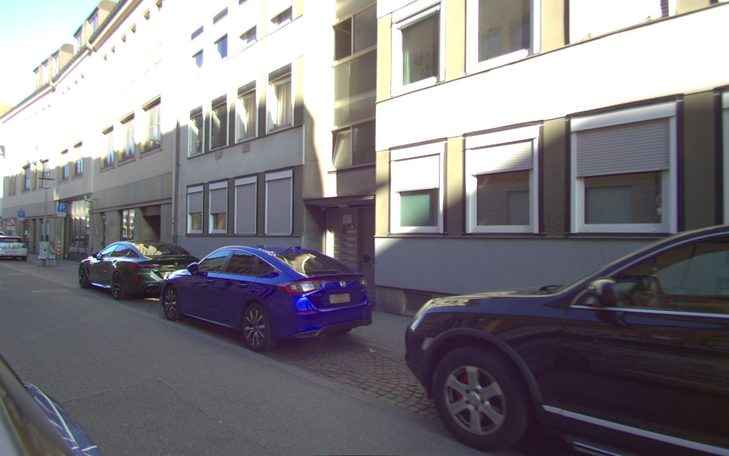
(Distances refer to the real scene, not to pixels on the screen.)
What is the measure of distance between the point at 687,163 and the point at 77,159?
29895mm

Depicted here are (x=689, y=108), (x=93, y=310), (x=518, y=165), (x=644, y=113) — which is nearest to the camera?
(x=689, y=108)

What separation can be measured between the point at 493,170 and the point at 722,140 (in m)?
2.68

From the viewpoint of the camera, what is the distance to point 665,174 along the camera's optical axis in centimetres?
486

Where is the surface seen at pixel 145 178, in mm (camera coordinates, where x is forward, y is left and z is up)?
(16365, 9234, 2012)

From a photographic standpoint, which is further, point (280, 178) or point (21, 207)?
point (21, 207)

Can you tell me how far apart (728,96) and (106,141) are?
2485cm

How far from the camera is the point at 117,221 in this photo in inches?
739

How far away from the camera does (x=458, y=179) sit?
21.5 ft

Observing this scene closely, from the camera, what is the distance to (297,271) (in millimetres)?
5029

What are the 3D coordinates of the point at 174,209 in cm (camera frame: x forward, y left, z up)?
(1408, 686, 64)

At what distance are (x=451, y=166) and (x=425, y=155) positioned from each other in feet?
1.95

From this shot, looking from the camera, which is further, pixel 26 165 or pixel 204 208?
pixel 26 165

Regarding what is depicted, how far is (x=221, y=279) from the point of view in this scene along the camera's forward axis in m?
5.74

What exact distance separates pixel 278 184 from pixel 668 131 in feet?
26.1

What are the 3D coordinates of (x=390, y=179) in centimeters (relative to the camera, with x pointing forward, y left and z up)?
(749, -62, 91)

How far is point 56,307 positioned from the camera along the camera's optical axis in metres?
7.97

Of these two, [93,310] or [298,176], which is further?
[298,176]

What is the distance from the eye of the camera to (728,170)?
14.2 ft

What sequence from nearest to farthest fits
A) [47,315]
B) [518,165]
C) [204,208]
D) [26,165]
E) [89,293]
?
[518,165] < [47,315] < [89,293] < [204,208] < [26,165]

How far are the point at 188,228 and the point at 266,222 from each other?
4762 millimetres

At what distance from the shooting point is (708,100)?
444 cm

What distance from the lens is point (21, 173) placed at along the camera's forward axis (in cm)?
3240
